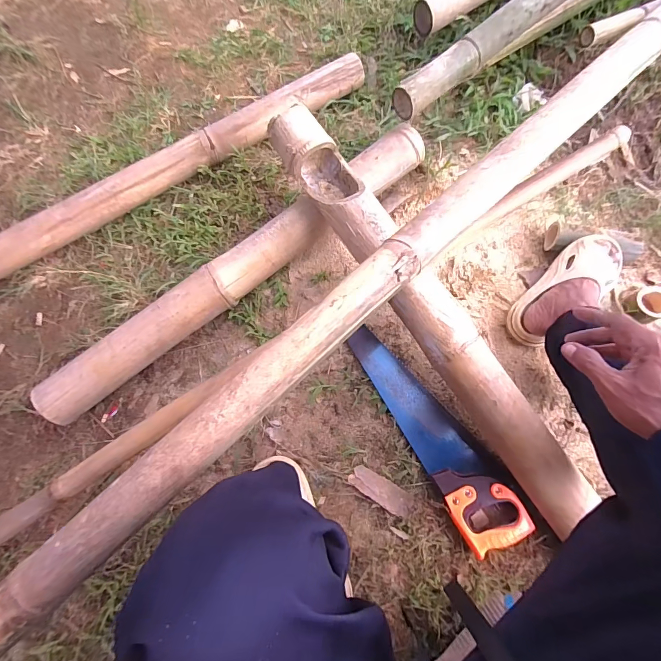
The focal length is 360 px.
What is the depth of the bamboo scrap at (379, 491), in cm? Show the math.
Edge pixels: (353, 471), (409, 510)
Actual size ≈ 12.0 cm
Apparent size = sqrt((409 - 353)^2 + (510 - 471)^2) = 68 px
Depth = focal length * actual size / apparent size = 360 * 12.0 / 68 = 63.5 cm
